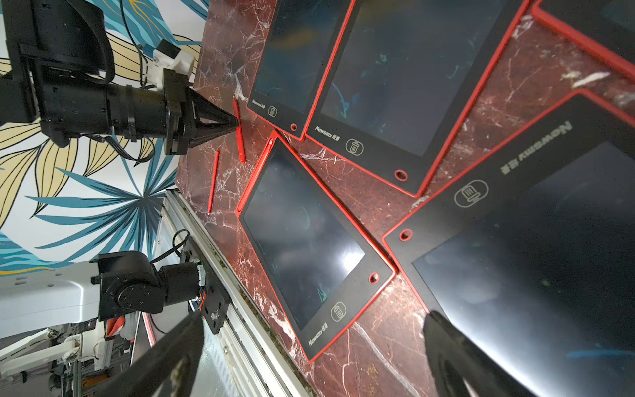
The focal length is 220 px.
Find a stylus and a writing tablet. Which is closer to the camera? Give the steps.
Stylus: at (236, 109), depth ≈ 37.4 cm
Writing tablet: at (417, 57), depth ≈ 18.0 cm
Comparison: 18.0 < 37.4
Closer to the camera: writing tablet
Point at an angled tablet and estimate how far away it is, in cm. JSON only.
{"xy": [305, 30], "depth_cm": 26.9}
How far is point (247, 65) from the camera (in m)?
0.362
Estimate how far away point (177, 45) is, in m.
0.519
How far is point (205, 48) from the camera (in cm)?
48.6
